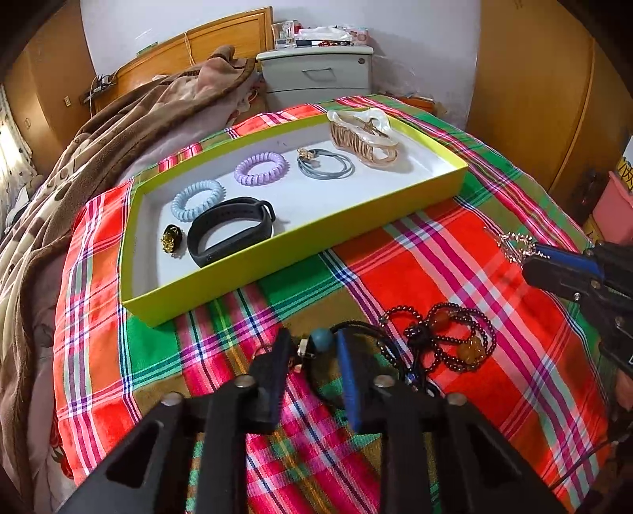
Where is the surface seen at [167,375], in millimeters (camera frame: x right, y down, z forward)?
(-87, 62, 118)

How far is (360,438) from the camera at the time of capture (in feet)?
0.32

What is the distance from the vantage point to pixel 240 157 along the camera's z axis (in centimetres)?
22.2

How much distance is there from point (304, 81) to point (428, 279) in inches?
33.69

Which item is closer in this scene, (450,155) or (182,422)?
(182,422)

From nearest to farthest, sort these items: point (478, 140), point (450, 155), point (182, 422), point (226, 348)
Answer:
point (182, 422) < point (226, 348) < point (450, 155) < point (478, 140)

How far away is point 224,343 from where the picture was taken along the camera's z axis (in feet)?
0.42

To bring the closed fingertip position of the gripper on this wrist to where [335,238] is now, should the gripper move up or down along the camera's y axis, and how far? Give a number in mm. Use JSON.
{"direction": "up", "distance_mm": 56}

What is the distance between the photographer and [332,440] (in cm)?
9.8

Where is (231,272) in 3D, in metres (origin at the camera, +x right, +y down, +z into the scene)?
(-0.046, 0.000, 0.132)

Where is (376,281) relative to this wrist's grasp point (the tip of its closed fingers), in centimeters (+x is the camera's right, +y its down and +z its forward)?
(3.8, -2.9, 1.3)

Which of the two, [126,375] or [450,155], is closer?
[126,375]

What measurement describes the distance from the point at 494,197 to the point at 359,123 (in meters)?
0.15

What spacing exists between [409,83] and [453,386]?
4.257ft

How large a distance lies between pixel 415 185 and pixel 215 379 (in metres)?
0.17

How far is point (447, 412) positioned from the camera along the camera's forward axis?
0.195 ft

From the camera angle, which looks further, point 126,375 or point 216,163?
point 216,163

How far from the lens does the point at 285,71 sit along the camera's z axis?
631mm

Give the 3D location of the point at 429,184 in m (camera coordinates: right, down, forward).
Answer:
(0.085, -0.063, 0.153)

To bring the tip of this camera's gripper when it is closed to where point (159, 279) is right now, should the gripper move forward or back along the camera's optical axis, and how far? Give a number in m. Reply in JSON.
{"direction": "forward", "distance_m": 0.028}

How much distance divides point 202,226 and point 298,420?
150mm

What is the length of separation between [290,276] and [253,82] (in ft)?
3.02

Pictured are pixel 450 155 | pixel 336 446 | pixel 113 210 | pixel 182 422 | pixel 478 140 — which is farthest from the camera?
pixel 478 140

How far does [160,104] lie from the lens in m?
0.65

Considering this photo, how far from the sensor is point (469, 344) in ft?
0.36

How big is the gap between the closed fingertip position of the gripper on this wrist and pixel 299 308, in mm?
17

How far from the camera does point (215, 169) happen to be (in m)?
0.22
